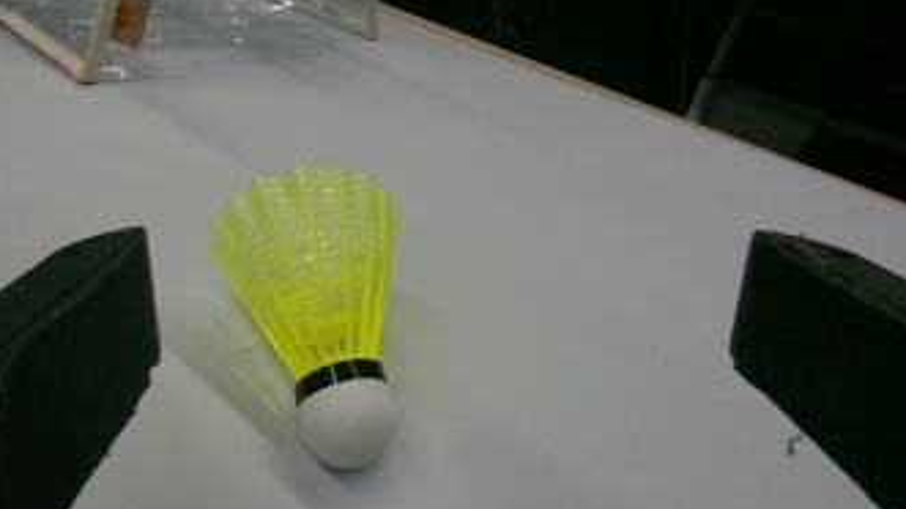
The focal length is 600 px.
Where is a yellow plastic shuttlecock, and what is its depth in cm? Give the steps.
Position in the image: (302, 233)
Opposite edges: (303, 168), (303, 436)
Size in the image = 436 − 168 = 268 px
Physical size ≈ 7.7 cm
Depth = focal length × physical size ÷ size in the image = 600 × 7.7 ÷ 268 = 17.2 cm
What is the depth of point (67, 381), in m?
0.07
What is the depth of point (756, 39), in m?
1.44
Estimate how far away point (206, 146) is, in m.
0.31
